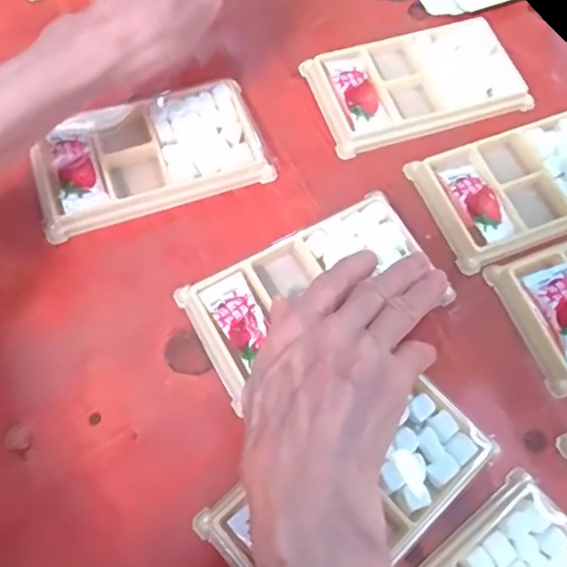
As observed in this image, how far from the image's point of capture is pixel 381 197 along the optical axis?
0.35m

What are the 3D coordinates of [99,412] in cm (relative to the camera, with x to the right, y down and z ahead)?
(-9.4, 6.6, 30.6)

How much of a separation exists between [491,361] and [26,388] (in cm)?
24.9

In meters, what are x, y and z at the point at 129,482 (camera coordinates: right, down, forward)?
(-0.076, 0.098, 0.295)

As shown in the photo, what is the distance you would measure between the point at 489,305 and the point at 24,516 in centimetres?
26.7

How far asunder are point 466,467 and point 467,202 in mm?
151

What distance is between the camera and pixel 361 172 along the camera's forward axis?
37.5 centimetres

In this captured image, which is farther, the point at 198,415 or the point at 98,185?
the point at 98,185

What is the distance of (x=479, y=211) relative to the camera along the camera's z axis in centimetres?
34.9

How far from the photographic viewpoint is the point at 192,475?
0.973 ft

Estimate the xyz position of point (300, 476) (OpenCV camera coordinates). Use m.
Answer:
(0.007, 0.076, 0.236)

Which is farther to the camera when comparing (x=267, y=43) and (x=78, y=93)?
(x=267, y=43)

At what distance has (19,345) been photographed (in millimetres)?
319

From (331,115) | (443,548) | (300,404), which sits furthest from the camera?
(331,115)

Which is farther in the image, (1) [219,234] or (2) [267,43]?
(2) [267,43]

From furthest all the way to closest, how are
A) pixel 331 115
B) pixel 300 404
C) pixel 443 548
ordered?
pixel 331 115 > pixel 443 548 > pixel 300 404

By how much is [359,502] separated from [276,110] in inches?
10.21

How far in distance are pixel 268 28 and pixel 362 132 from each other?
0.12 m

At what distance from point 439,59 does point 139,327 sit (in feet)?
0.88

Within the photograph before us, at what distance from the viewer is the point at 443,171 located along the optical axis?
369mm

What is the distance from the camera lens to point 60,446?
29.9 centimetres

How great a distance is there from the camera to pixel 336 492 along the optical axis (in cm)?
23.1

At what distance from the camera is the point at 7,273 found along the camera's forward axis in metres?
0.34
